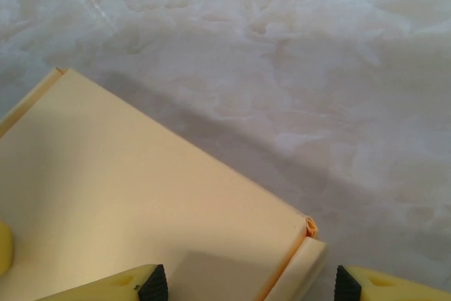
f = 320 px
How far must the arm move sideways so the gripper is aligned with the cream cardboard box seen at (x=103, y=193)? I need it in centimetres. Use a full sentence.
Centering the tool tip on the cream cardboard box seen at (x=103, y=193) calls for a sideways translation of 5.6 cm to the left.
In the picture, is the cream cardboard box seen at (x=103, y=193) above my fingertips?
Yes.
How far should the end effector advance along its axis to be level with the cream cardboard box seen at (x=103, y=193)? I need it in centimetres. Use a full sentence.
Along the tool axis, the cream cardboard box seen at (x=103, y=193) sits beyond the tool tip by 3.4 cm.
